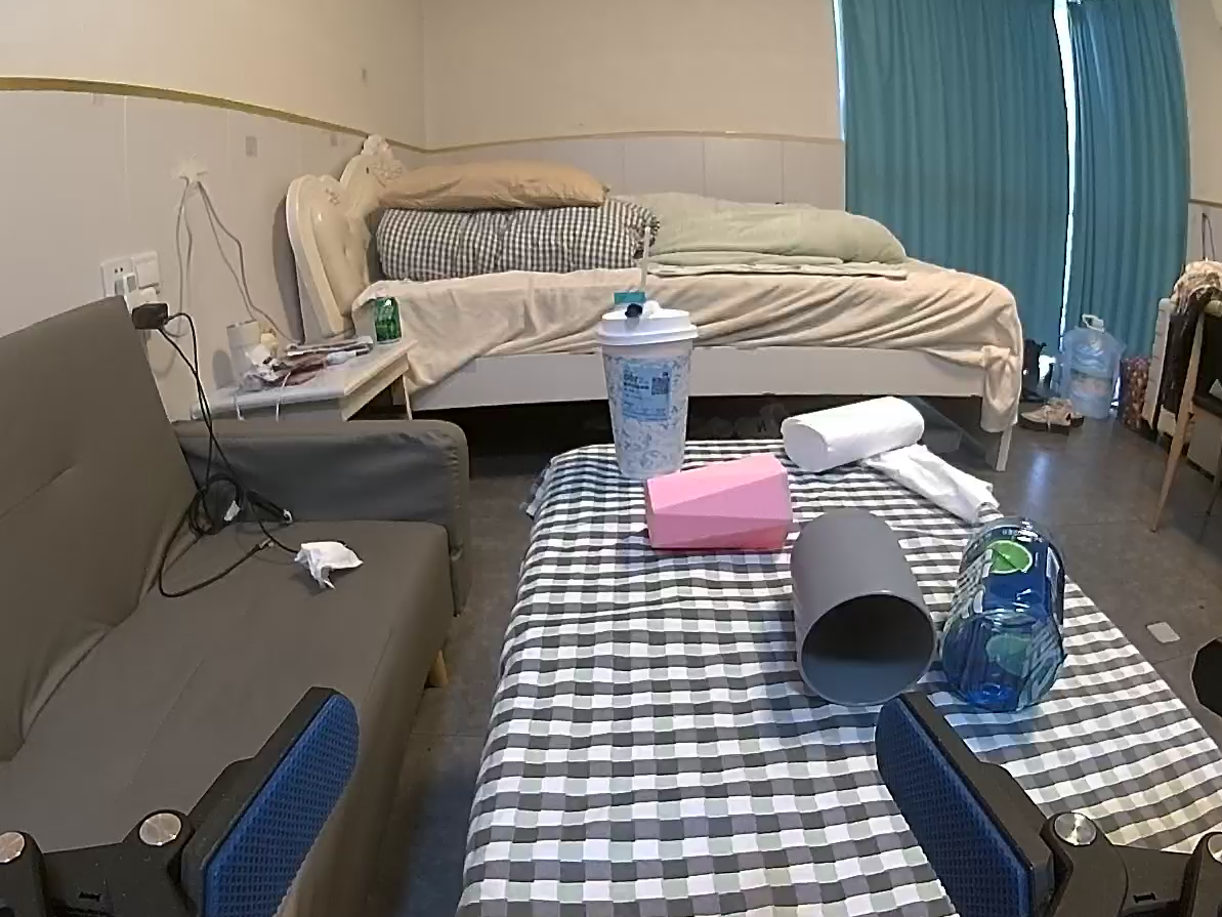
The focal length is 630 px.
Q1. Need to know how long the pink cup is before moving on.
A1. It comes to about 10.0 centimetres.

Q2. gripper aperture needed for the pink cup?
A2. Approximately 6.2 centimetres.

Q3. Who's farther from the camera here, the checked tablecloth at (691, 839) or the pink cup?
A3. The pink cup lies farther out.

